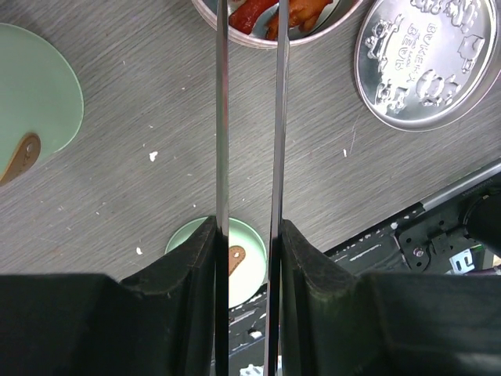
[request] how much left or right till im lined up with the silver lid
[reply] 16 centimetres to the right
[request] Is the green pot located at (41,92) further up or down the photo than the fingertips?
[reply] up
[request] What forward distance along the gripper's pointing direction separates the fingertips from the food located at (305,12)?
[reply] 16 centimetres
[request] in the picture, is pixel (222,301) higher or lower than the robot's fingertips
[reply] lower
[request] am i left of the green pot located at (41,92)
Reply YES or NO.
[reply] NO
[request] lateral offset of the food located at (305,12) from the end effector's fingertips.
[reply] 4 centimetres to the right
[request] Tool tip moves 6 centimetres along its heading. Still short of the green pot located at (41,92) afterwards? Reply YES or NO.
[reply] YES
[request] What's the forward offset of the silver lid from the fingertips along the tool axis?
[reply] 18 centimetres
